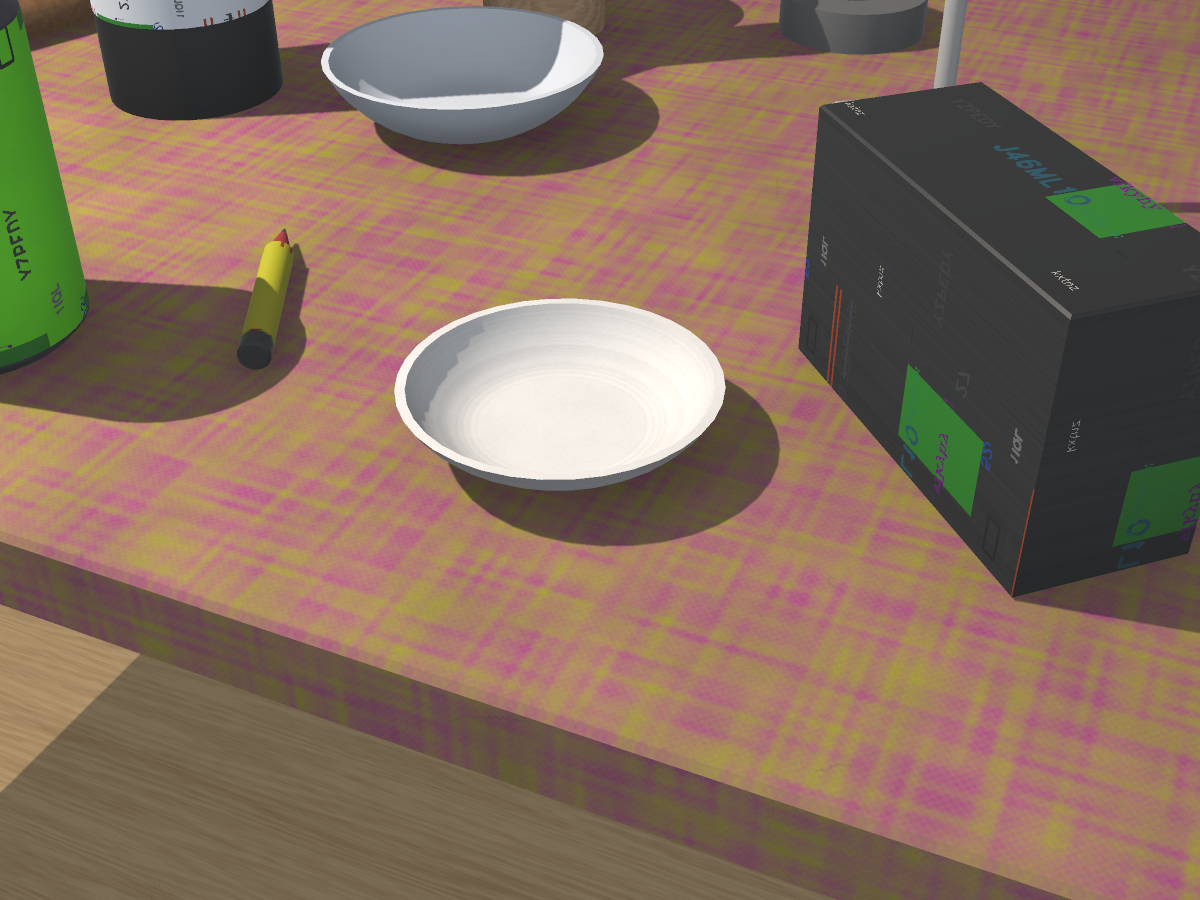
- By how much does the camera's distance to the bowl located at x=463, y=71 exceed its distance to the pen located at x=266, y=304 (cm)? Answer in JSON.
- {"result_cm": 17.5}
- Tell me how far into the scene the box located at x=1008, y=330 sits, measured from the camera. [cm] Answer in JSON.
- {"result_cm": 35.8}
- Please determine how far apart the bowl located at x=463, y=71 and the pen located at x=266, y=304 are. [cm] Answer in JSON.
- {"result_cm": 21.9}
